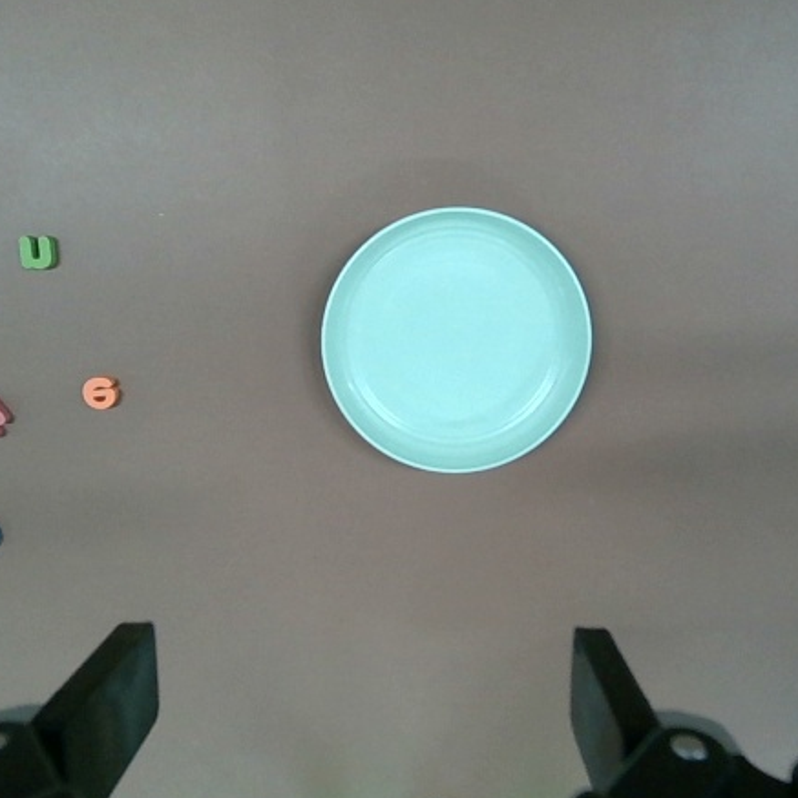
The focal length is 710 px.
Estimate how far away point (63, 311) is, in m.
0.542
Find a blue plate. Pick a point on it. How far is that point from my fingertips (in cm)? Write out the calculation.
Where the fingertips would meet: at (370, 643), depth ≈ 16.4 cm
Blue plate: at (455, 318), depth ≈ 53.5 cm
Ahead = object depth - fingertip depth = 53.5 - 16.4 = 37.1 cm
Right of the fingertips ≈ 4.0 cm
Down from the fingertips ≈ -11.1 cm
Straight-line distance = √(ahead² + right² + down²) = √(37.1² + 4.0² + (-11.1)²) = 38.9 cm
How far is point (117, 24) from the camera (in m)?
0.493
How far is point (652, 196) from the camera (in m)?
0.516
